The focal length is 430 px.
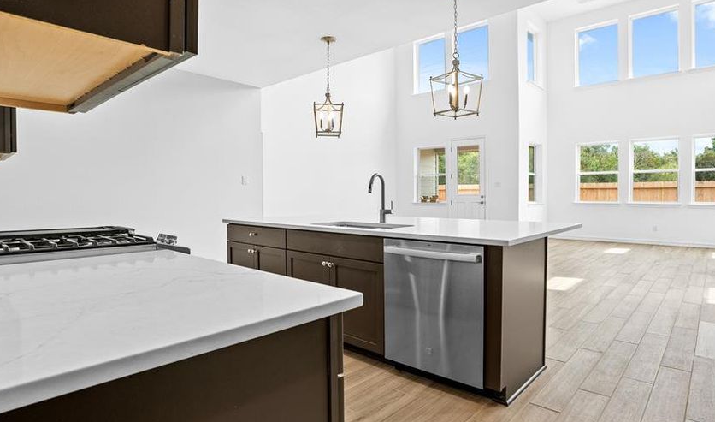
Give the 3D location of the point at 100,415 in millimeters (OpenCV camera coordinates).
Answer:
(-375, 299, 653)

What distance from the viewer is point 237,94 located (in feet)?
17.7

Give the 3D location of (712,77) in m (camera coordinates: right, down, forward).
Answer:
(6.05, -2.27, 6.92)

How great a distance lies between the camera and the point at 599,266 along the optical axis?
18.2 ft

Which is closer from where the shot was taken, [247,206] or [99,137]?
[99,137]

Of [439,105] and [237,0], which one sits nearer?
[237,0]

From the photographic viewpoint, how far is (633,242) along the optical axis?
781 centimetres

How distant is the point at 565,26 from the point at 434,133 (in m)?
3.44

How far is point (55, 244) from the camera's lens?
4.90ft

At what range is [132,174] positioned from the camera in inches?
175

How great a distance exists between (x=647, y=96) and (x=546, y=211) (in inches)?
110

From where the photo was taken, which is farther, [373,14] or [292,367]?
[373,14]

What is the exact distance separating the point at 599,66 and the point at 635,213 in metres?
2.98

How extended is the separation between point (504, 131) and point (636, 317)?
492 centimetres

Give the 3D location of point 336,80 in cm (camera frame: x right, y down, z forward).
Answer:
(-36, -233, 762)

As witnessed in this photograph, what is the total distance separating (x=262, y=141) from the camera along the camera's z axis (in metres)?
6.17

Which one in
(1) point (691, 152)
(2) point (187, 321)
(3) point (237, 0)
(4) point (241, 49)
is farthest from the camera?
(1) point (691, 152)

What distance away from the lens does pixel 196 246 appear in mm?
5067

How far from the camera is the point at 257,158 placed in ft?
18.4

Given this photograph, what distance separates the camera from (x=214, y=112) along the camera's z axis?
5.17m

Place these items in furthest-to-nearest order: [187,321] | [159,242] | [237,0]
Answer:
[237,0] → [159,242] → [187,321]

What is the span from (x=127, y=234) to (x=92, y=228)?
0.22m

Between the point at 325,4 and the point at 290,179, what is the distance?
3.77 meters
